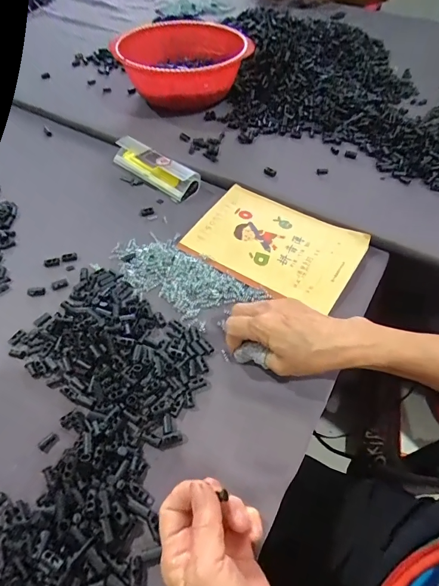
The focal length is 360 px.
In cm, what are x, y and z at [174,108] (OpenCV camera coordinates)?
(-8.3, -33.9, 66.2)

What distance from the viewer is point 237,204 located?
514 millimetres

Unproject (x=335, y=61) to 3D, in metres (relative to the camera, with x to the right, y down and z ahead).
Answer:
(0.237, -0.473, 0.737)

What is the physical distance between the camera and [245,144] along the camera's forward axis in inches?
23.53

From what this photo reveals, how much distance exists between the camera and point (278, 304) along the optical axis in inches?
13.50

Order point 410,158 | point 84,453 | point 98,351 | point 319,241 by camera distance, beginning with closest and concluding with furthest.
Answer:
point 84,453, point 98,351, point 319,241, point 410,158

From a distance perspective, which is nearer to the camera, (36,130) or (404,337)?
(404,337)

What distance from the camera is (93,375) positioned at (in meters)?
0.363

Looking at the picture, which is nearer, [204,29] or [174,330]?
[174,330]

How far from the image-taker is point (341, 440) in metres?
0.828

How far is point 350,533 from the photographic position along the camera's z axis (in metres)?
0.349

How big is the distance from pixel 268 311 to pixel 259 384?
0.265 feet

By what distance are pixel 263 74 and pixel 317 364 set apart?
58.8cm

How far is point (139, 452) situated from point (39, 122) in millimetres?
635

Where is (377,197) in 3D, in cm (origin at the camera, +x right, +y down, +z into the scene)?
(24.6, -14.8, 56.0)

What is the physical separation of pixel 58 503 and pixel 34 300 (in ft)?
0.760

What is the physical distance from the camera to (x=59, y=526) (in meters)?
0.279

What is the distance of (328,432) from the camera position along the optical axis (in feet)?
2.757

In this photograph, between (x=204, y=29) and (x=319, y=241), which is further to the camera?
(x=204, y=29)

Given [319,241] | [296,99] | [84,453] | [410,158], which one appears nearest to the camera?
[84,453]

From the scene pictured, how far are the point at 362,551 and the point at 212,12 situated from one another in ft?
4.107

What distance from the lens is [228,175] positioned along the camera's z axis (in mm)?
559

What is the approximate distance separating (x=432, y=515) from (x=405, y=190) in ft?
1.390
